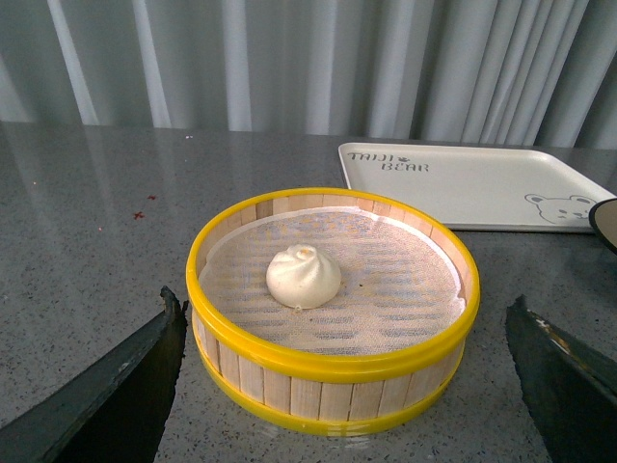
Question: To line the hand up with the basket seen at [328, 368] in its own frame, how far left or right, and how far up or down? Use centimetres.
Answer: 0.2 right, then 9.4 down

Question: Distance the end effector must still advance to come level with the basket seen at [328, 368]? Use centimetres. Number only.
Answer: 6.6

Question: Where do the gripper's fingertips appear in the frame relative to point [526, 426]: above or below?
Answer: above

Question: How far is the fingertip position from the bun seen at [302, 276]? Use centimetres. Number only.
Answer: 18.5

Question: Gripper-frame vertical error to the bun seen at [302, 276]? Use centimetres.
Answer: 9.9 down

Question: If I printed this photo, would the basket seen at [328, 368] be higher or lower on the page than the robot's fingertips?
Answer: lower

